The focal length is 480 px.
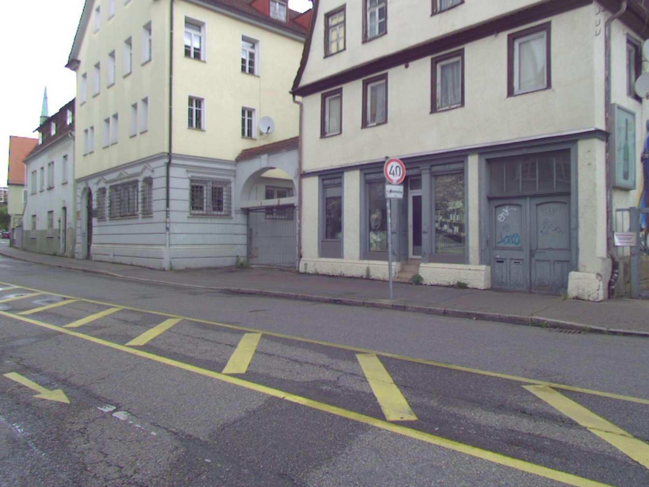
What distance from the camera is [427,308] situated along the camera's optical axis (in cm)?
990

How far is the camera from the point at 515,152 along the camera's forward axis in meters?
11.7

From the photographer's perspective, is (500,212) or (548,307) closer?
(548,307)

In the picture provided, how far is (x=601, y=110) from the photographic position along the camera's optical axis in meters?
10.6

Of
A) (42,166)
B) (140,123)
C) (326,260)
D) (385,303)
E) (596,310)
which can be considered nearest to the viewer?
(596,310)

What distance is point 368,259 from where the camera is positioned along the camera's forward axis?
601 inches

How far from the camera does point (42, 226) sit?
3400 cm

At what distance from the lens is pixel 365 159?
15297 millimetres

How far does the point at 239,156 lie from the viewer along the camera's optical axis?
20.8 meters

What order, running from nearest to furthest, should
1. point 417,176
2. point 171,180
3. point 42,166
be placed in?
1. point 417,176
2. point 171,180
3. point 42,166

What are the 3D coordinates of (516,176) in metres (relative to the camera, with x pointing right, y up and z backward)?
(5.57, 1.89, -13.83)

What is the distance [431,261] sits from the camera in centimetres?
1360

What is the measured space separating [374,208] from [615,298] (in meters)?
7.33

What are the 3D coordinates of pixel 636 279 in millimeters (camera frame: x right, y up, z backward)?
(7499, -843, -11584)

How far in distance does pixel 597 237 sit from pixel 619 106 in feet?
10.1

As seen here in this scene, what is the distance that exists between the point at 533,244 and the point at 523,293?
1.18m

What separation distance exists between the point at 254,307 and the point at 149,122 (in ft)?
41.5

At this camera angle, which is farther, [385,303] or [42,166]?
[42,166]

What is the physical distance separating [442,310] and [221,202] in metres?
17.1

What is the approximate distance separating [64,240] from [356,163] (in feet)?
73.7

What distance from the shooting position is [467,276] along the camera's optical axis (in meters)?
12.6

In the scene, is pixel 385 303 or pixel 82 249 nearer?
pixel 385 303

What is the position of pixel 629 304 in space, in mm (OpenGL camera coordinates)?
(6257, -1209, -9895)
